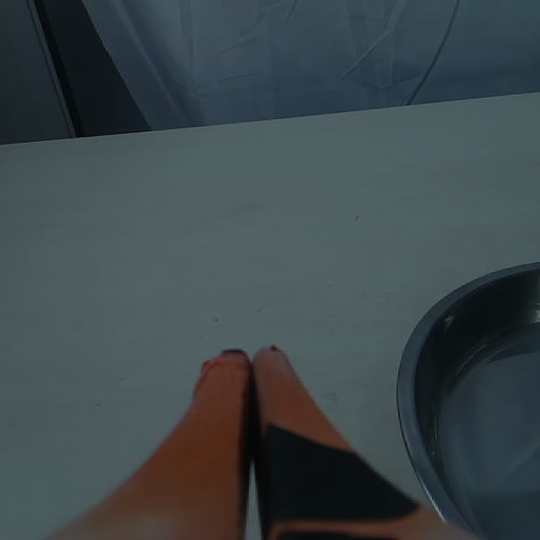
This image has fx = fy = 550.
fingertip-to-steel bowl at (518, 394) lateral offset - 16 cm right
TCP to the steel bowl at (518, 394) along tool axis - 17 cm
